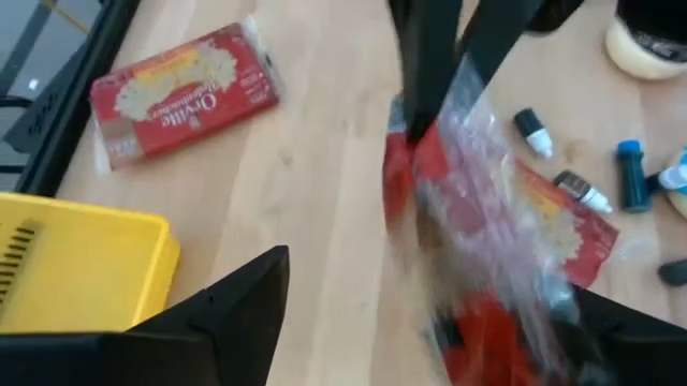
Looking down the gripper's axis, how far ahead of the tips is the red popcorn packet near (167, 100) (cm)? Answer in JSON. Answer: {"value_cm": 22.8}
Report the horizontal and vertical correction that brings the gripper in line with the red popcorn packet near (167, 100). Answer in cm. Answer in JSON. Use signs: + is left and down. Answer: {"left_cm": 17.3, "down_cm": -3.1}
How far in the gripper's pointing direction does the yellow basket near (89, 256) lie beyond the fingertips (cm)? Answer in JSON. Answer: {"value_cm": 15.4}
How much lateral travel brings the tool tip in line with the yellow basket near (89, 256) (cm)? Answer in JSON. Positive means left. Answer: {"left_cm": 22.4}
Estimate the vertical offset, in the gripper's frame, from the end-effector axis to the yellow basket near (89, 256). Answer in cm. Answer in JSON. Use signs: + is down. Answer: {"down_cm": 8.9}
